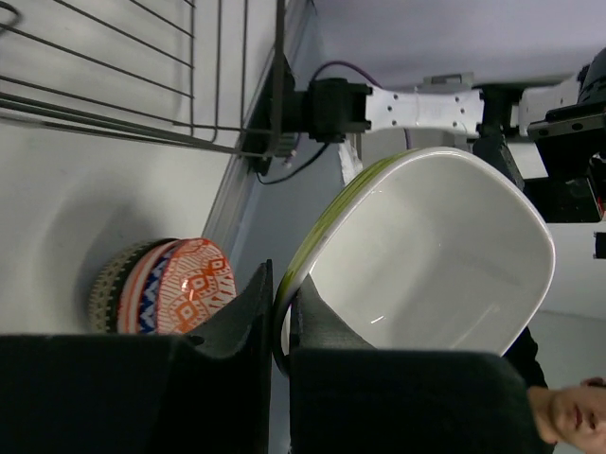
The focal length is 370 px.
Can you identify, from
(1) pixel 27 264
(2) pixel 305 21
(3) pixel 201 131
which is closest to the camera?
(1) pixel 27 264

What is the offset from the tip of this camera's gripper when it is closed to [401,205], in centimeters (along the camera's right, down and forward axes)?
(5.2, -2.9, 2.2)

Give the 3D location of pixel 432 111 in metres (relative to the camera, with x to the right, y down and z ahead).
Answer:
(0.187, -0.170, 0.529)

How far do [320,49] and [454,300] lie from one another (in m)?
0.715

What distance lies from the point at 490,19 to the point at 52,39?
2.264 feet

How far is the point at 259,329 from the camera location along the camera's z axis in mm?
84

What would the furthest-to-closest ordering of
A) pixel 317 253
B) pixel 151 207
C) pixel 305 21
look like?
pixel 305 21 → pixel 151 207 → pixel 317 253

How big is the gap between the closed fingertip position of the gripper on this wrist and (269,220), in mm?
467

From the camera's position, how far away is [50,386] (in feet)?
0.100

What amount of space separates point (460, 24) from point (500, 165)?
1.818ft

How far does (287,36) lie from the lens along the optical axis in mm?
619

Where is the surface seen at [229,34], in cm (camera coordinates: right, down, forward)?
(-9.2, -24.8, 46.9)

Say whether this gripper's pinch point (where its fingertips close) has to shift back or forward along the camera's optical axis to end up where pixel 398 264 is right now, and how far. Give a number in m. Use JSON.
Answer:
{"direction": "forward", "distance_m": 0.039}

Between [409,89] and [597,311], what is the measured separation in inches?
47.11

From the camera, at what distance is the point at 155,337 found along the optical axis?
34mm

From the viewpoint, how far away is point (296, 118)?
0.539m

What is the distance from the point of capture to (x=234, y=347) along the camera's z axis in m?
0.069

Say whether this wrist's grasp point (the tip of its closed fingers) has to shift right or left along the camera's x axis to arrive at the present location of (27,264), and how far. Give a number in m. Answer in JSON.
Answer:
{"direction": "left", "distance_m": 0.190}

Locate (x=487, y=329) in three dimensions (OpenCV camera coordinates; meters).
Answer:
(0.093, 0.050, 0.184)

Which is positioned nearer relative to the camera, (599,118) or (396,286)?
(396,286)

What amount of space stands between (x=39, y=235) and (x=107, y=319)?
7.9cm

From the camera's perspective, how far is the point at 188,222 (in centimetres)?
42.6

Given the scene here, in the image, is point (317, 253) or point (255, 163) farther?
point (255, 163)

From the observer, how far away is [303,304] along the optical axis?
3.94 inches

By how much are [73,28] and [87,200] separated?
13.0cm

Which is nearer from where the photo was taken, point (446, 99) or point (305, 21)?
point (446, 99)

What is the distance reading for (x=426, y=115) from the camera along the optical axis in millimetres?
528
